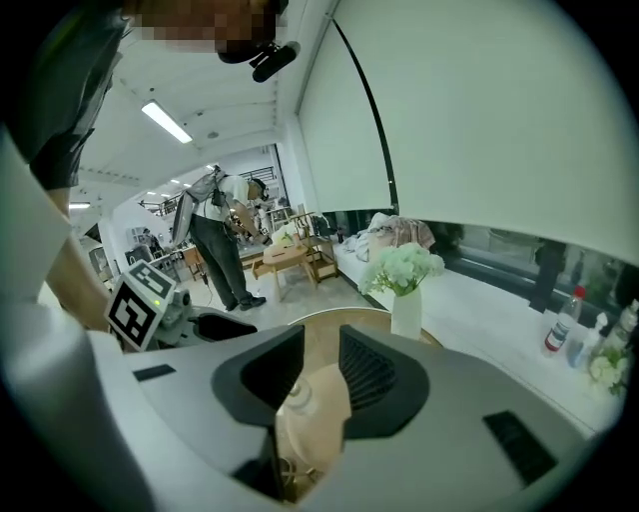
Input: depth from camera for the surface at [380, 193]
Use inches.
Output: 39.9in
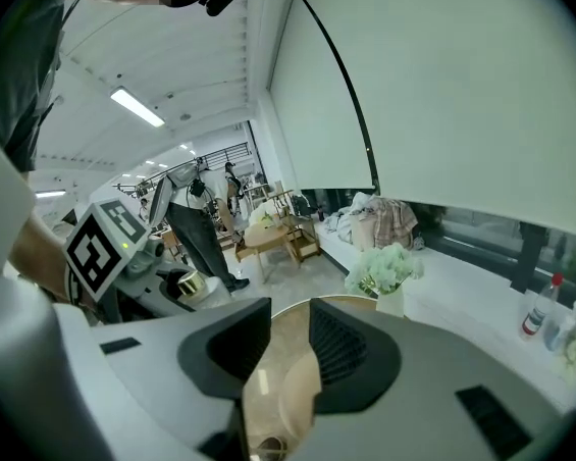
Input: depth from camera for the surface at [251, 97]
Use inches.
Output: 97.2in
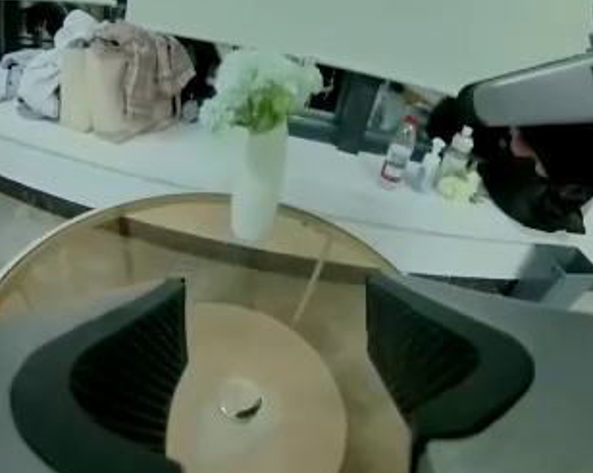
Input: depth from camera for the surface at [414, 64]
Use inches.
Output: 29.2in
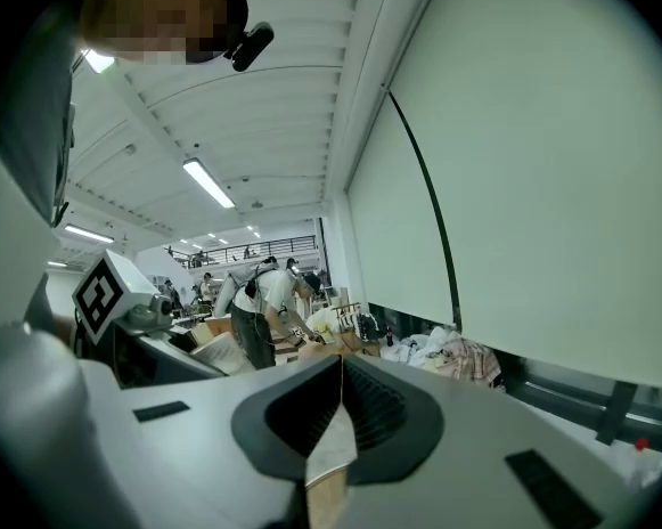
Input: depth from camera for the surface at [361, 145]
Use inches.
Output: 71.9in
